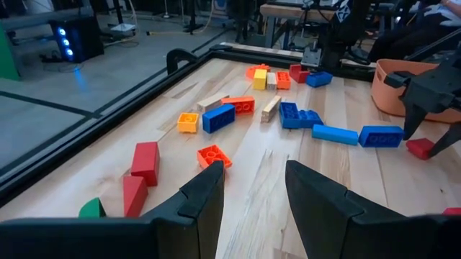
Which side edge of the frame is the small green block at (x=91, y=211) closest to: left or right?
left
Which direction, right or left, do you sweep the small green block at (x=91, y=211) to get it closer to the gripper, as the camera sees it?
right
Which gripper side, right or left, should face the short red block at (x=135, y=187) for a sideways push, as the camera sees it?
left
